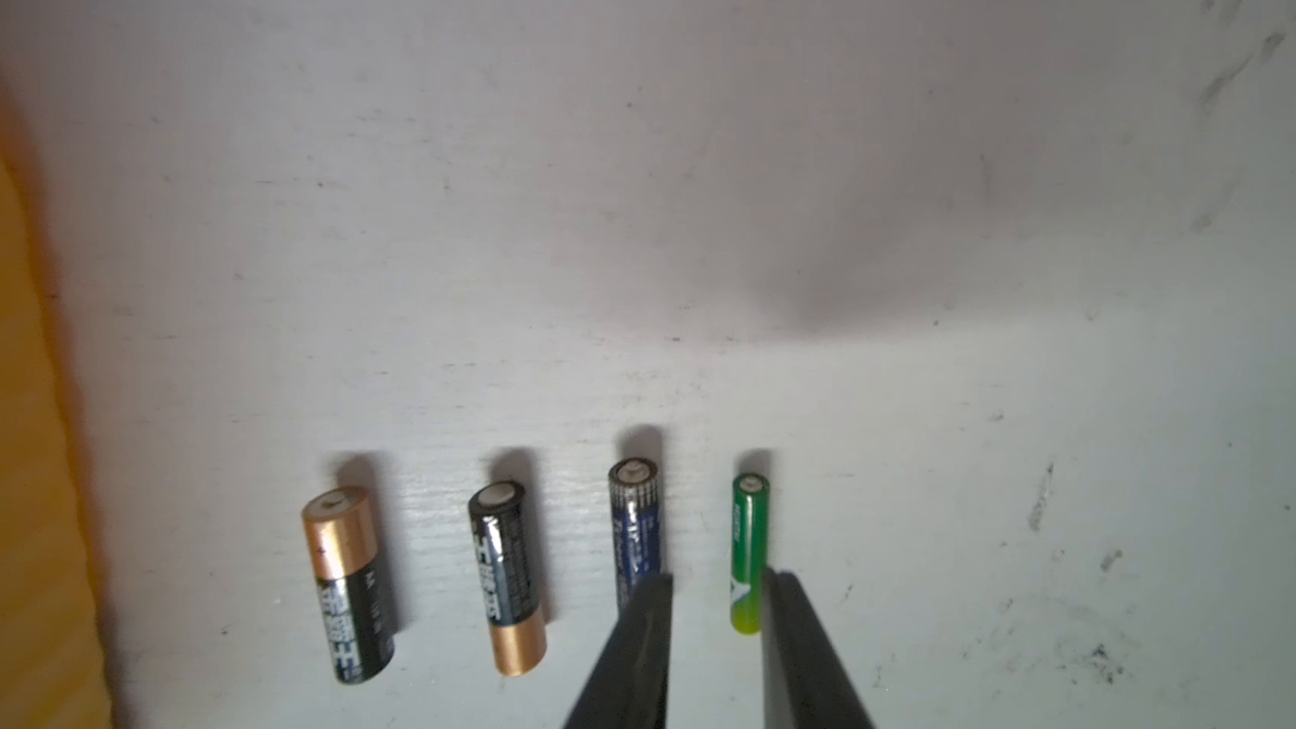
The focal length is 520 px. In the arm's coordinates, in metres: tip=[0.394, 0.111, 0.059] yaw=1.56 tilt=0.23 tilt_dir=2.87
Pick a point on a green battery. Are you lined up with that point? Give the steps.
Green battery: at (746, 551)
Spot straight below the gripper: (701, 461)
Error right in the picture: about 0.012 m
Error up in the picture: about -0.022 m
Picture right, in the arm's axes = (cos(yaw), sin(yaw)) = (cos(1.56), sin(1.56)) = (0.011, 1.000)
Picture up, in the arm's axes = (-sin(yaw), cos(yaw)) = (-1.000, 0.011)
Move = error right * picture right + error up * picture up = 0.012 * (0.011, 1.000) + (-0.022) * (-1.000, 0.011) = (0.022, 0.012) m
Goal = tip + move = (0.394, 0.111) + (0.022, 0.012) = (0.416, 0.123) m
Length of the move = sqrt(0.022^2 + 0.012^2) = 0.025 m
Lined up (within 0.02 m)? 0.025 >= 0.02, so no
